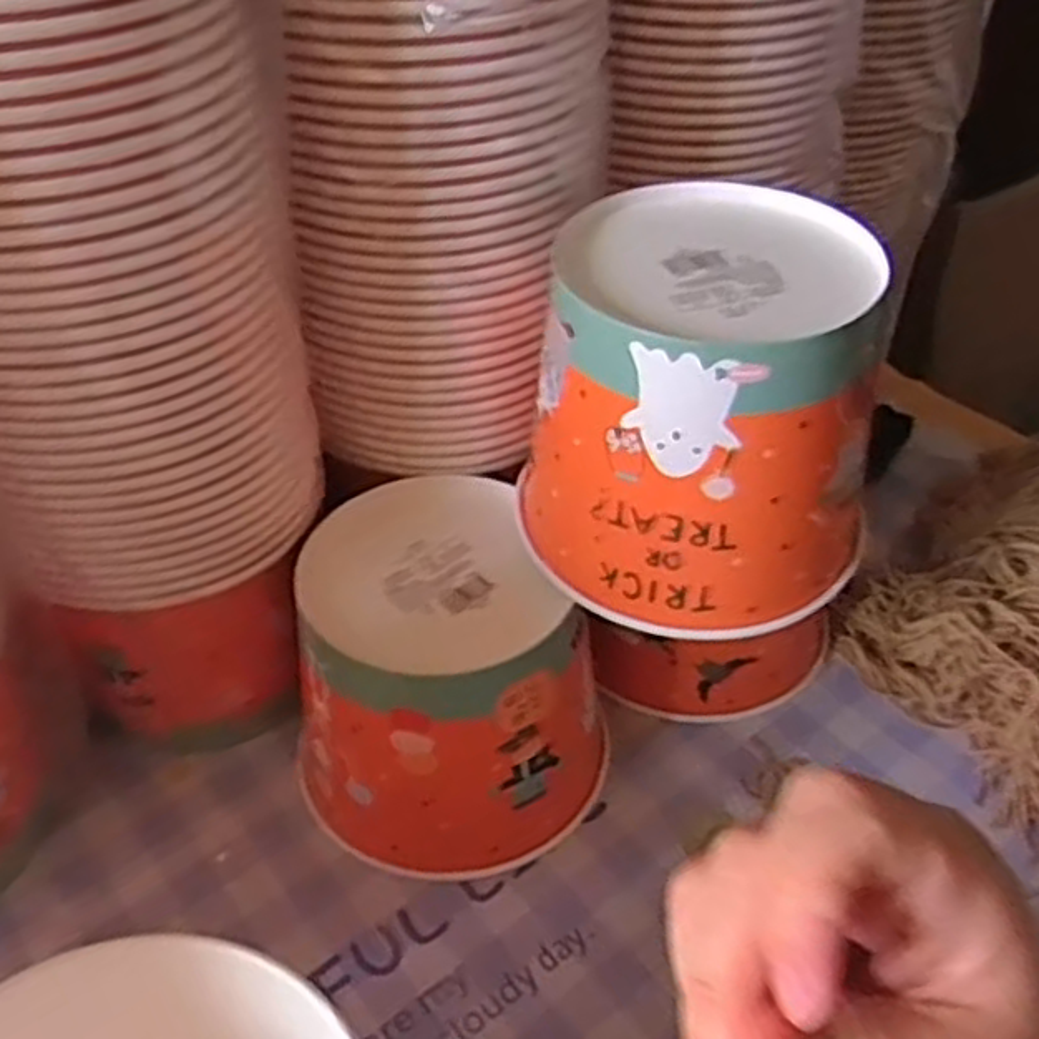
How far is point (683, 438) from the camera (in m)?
0.380
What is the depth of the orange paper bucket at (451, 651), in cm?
50.5
